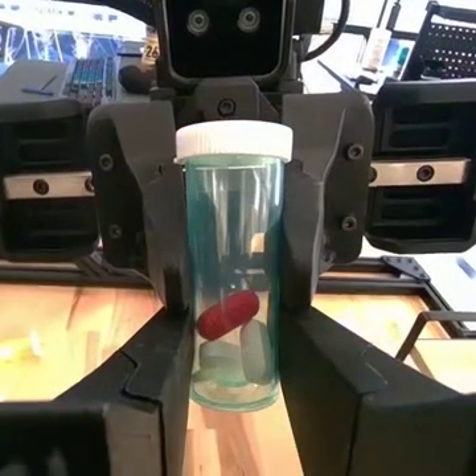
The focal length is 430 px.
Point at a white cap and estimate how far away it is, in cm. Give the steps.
Location: (253, 138)
Edges: (176, 142), (291, 140)
Span in pixels = sqrt((291 - 176)^2 + (142 - 140)^2) = 115 px
Actual span: about 2.9 cm
Distance from the camera = focal length * actual span / span in pixels = 430 * 2.9 / 115 = 10.8 cm
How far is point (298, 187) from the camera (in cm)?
11.7
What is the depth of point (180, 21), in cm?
15.5
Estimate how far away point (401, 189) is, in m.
0.159
